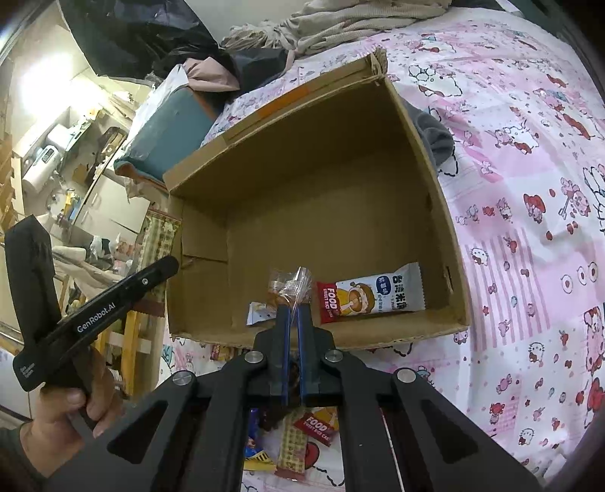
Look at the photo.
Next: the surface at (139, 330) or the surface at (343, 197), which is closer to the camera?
The surface at (343, 197) is nearer.
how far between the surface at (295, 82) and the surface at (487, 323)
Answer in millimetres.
About 737 mm.
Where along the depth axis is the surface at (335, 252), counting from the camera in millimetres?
It's about 245 mm away.
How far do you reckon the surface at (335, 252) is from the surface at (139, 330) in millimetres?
Close to 1661 mm.
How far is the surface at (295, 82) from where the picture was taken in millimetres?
Approximately 573 mm.
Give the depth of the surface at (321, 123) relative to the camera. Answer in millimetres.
Maybe 186 mm.
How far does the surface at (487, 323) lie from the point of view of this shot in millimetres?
It's roughly 139 mm from the lens.
